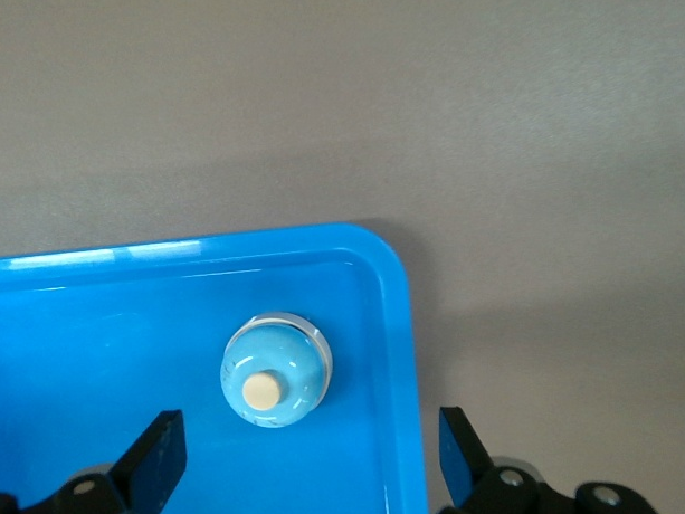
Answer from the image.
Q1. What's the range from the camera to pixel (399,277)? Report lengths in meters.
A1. ~0.22 meters

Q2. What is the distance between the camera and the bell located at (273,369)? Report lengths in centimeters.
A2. ~23 centimeters

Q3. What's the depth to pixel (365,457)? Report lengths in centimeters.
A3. ~27 centimeters

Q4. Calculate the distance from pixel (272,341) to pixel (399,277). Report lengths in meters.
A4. ~0.08 meters

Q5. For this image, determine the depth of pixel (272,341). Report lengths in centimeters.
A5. ~23 centimeters

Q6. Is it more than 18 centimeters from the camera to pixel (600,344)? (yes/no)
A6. yes

